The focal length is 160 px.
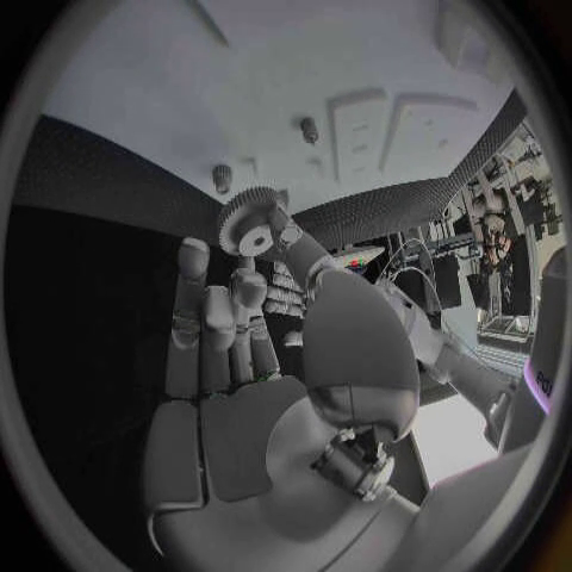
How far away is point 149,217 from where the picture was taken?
18.1 centimetres

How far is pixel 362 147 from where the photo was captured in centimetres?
13.9

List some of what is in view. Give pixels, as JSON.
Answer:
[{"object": "gear", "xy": [248, 222]}]

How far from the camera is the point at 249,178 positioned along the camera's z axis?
175 mm

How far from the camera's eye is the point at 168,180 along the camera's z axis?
13.9 centimetres

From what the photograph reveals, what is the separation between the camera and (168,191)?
154mm

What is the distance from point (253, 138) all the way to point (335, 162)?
102 millimetres

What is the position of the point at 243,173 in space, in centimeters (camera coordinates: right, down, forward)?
(-4.3, -10.3, 16.4)

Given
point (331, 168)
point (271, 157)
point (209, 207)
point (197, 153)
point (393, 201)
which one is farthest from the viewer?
point (393, 201)

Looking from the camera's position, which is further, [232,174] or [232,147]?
[232,174]

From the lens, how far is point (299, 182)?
0.665 ft

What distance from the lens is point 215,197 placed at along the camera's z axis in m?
0.19

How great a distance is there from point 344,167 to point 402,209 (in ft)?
0.88

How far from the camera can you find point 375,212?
0.34m

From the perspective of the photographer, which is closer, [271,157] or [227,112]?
[227,112]

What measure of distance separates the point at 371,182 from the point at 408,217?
0.944 ft

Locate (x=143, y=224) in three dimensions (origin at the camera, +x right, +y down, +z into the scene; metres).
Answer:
(-0.216, -0.076, 0.189)

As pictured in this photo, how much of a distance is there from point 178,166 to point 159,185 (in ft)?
0.13
